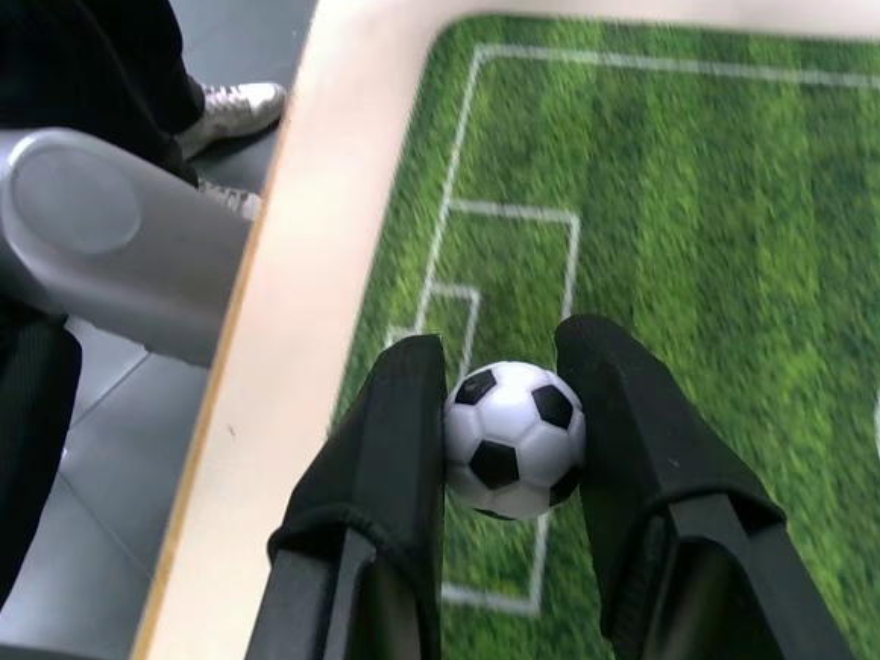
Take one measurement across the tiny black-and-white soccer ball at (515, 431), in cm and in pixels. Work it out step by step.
Physical size ≈ 2.1 cm
Endpoints: (515, 361), (515, 519)
Size in pixels = 519 - 361 = 158 px
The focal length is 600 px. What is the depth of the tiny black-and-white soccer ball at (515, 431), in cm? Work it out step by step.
Depth = focal length * physical size / size in pixels = 600 * 2.1 / 158 = 8.0 cm
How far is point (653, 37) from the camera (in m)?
0.17
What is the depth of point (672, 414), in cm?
6.9
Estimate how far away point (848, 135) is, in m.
0.15
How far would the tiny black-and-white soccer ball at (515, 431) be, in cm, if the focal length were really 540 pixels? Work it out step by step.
Depth = focal length * physical size / size in pixels = 540 * 2.1 / 158 = 7.2 cm
